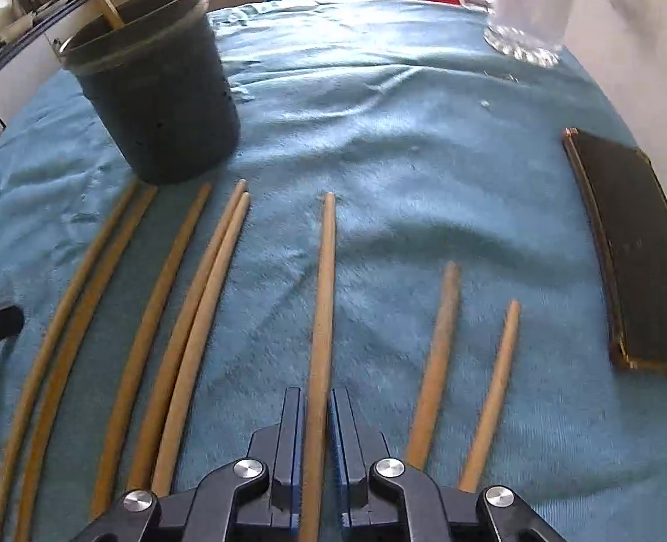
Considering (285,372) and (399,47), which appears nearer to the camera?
(285,372)

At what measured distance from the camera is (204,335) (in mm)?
138

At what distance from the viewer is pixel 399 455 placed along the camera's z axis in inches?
4.44

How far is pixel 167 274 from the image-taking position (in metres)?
0.156

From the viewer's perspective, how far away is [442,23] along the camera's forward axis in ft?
0.960

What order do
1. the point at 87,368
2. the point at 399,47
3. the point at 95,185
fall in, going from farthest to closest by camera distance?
the point at 399,47
the point at 95,185
the point at 87,368

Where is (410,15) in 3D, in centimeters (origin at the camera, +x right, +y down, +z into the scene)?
(8.7, -27.5, 30.3)

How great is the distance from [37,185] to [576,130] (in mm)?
408

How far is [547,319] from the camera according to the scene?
0.135m

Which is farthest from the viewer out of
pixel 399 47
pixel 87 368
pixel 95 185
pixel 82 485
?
pixel 399 47

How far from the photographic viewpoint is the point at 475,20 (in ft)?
0.994

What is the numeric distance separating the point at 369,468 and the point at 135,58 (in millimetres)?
174

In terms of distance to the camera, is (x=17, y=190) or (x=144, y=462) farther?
(x=17, y=190)

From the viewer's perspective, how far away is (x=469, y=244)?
0.155m

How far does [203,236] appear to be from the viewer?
167mm

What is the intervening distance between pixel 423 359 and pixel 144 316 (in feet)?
0.402

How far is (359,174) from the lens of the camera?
7.09 inches

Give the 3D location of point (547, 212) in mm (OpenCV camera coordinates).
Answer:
(114, -34, 163)

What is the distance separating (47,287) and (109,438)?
0.107 meters

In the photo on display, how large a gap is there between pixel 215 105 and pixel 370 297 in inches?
5.08

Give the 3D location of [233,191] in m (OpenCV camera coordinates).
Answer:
(-0.052, -0.043, 0.179)

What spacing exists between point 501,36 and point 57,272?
405mm
